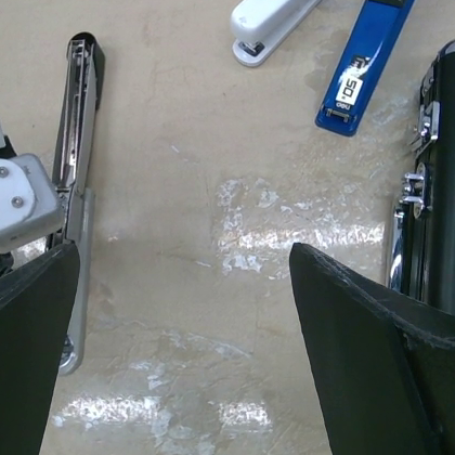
- How much further along its pointing direction must the tool tip go to reach the level of the white stapler @ (280, 3) in centimetres?
- 23.6 cm
- With respect to the gripper, is the white stapler @ (280, 3) located on the left or on the right?
- right
